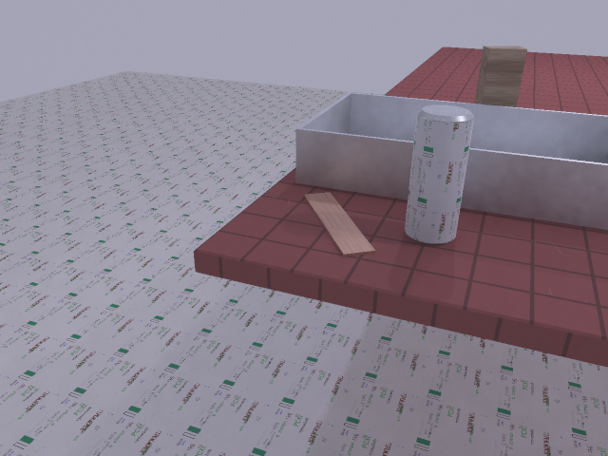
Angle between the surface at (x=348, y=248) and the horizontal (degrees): 1
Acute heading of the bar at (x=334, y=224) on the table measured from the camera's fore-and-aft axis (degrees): 15
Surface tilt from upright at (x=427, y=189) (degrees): 0
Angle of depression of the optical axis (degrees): 26
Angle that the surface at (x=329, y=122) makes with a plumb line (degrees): 0
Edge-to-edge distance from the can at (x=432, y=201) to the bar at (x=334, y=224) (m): 0.044
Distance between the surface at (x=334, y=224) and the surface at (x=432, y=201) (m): 0.112
